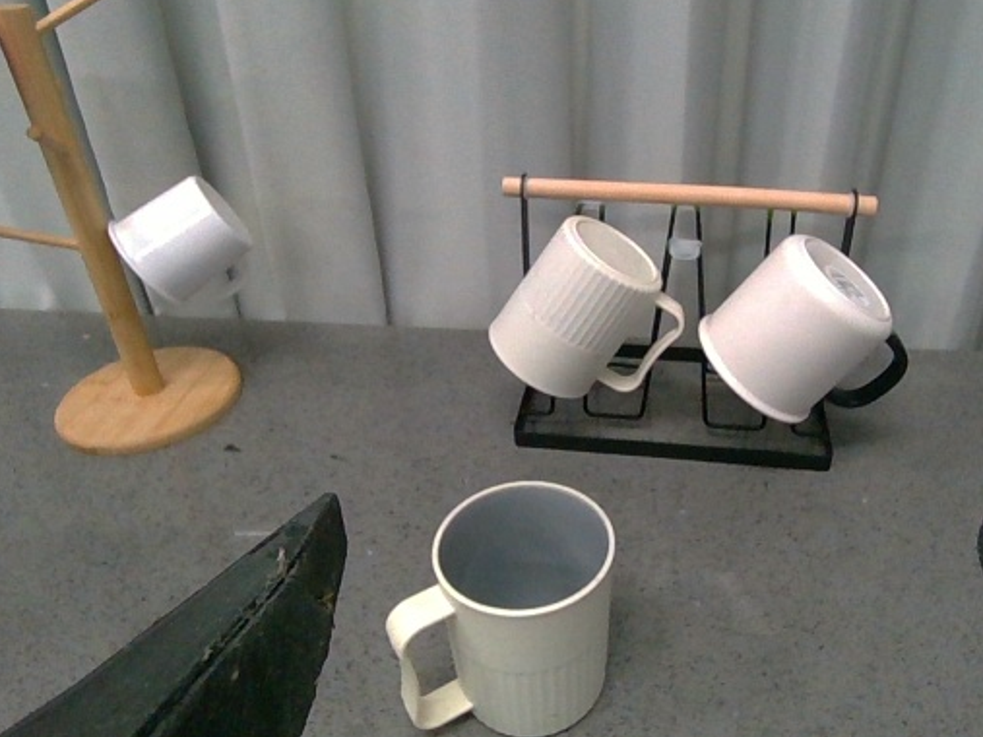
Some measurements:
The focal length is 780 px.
How far should you strafe to line up with the cup @ (524, 553)?
left 4.0 cm
How far past the fingertips, in the pointing direction, is the cup @ (524, 553)?
about 22.2 cm
As seen by the hand camera, should the hand move up or down to line up on the cup @ (524, 553)?
down
